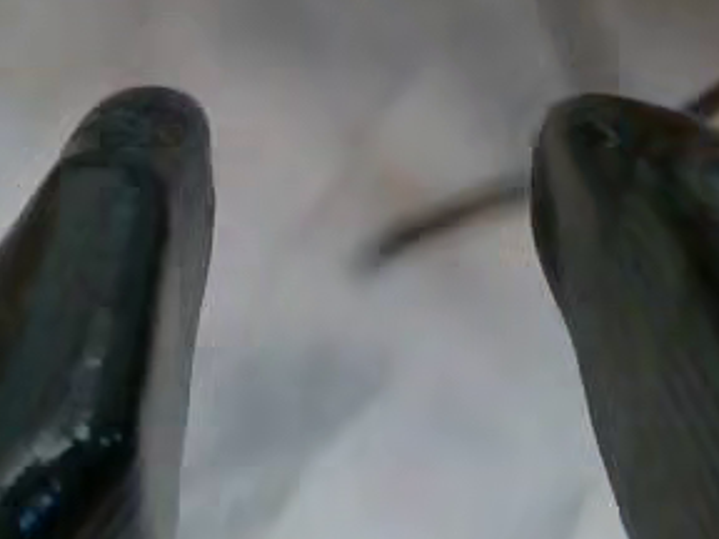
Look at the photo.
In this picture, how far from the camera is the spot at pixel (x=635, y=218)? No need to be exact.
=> 8 cm.
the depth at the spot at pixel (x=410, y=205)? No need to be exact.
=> 94 cm.
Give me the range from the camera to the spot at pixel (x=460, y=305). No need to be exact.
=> 91 cm.
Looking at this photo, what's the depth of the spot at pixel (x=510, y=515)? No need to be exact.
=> 85 cm.
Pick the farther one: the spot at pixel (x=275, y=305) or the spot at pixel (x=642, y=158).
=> The spot at pixel (x=275, y=305).
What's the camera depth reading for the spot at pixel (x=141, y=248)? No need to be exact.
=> 7 cm.
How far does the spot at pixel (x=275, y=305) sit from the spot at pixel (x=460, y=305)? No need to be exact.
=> 16 cm.
